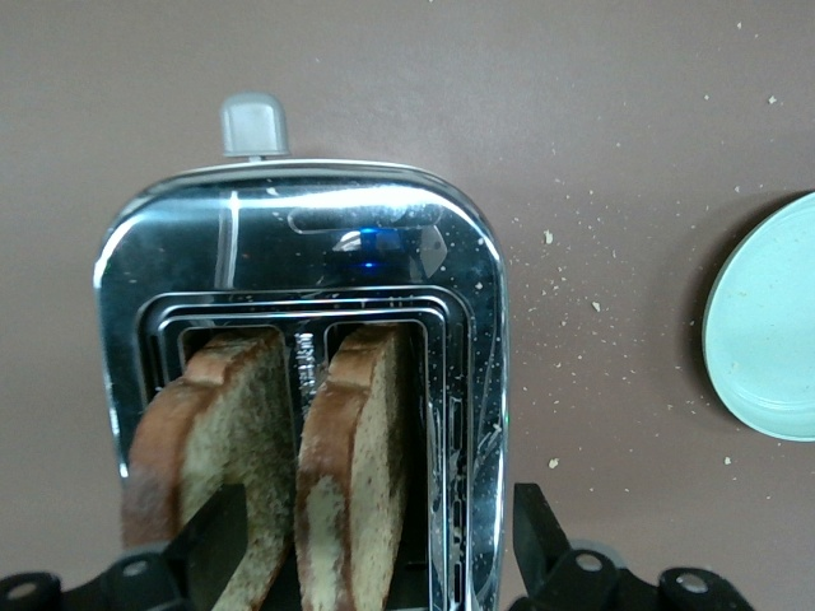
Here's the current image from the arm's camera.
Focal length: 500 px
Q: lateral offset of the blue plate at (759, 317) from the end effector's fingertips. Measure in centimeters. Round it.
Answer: 28 cm to the right
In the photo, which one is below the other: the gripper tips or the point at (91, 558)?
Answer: the point at (91, 558)
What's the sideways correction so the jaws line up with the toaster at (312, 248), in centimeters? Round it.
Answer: 2 cm to the left
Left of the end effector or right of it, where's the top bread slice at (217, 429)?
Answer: left
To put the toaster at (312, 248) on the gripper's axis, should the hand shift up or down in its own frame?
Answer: up
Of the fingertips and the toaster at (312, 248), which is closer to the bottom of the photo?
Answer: the fingertips
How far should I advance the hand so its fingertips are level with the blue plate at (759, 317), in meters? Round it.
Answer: approx. 0.22 m
